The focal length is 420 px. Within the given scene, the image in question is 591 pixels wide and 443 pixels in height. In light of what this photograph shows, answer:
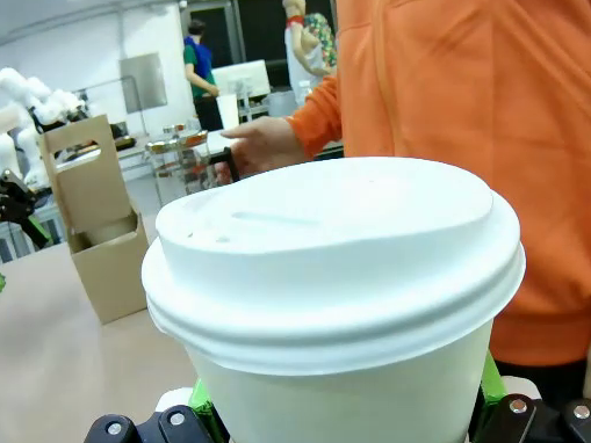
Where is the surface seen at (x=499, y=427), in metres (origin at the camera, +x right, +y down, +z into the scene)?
(0.046, 0.047, 0.081)

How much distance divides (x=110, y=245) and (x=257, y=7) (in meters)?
6.53

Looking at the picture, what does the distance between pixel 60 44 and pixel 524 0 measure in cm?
642.9

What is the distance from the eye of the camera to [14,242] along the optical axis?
5.921 ft

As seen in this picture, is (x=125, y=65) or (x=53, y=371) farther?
(x=125, y=65)

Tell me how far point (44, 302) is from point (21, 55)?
609.6 centimetres

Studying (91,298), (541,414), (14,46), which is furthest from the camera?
(14,46)

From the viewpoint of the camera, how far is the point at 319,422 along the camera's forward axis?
75 mm

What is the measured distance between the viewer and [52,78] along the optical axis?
16.776 ft

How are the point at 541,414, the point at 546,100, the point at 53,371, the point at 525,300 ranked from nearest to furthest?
the point at 541,414, the point at 546,100, the point at 525,300, the point at 53,371

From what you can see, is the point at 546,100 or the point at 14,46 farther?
the point at 14,46

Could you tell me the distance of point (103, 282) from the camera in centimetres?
44.3

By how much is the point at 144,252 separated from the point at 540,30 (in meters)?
0.43

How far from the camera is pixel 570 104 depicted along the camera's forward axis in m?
0.21

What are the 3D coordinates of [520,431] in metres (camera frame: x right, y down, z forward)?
(0.051, 0.048, 0.078)

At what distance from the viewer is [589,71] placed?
0.663 feet

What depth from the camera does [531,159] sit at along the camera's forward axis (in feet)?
0.76

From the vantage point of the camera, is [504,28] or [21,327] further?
[21,327]

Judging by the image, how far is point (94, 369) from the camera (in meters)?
0.37

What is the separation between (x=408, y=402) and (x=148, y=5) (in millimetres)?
6637

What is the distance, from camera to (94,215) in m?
0.50

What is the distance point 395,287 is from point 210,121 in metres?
4.54

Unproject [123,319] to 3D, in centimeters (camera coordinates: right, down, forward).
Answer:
(-20.0, 11.1, 45.5)
